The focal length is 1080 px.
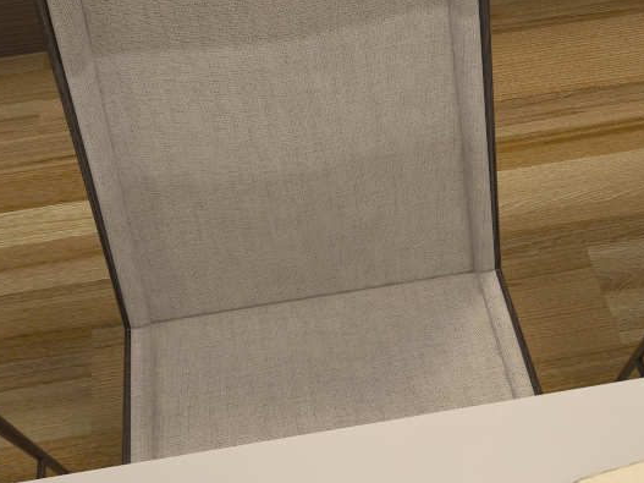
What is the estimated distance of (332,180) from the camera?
102 cm

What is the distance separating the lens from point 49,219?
1.89 metres

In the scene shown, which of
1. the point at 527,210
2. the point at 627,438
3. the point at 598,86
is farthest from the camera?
the point at 598,86

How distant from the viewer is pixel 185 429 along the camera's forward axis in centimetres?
104

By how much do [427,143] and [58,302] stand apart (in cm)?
93

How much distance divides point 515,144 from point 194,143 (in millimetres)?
1035

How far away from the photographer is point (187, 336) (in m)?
1.12

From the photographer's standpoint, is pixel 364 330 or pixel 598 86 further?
pixel 598 86

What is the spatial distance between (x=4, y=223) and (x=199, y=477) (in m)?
1.32

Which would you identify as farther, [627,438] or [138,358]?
[138,358]

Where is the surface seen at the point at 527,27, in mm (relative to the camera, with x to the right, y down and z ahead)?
(406, -423, 2115)

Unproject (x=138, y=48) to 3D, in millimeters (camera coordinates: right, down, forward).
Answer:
(-154, -162, 915)

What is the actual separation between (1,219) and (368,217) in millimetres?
1028

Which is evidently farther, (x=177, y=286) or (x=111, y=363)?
(x=111, y=363)

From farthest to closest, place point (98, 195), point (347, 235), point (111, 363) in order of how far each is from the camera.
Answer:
1. point (111, 363)
2. point (347, 235)
3. point (98, 195)

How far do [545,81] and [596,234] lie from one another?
39 cm

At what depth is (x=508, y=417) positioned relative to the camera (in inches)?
26.7

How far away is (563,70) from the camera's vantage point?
2024 millimetres

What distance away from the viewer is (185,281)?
111 centimetres

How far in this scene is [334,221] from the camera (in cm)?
106

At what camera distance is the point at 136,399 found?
1.06m

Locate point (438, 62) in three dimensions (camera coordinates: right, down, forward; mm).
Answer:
(104, -159, 961)

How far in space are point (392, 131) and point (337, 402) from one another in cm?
26
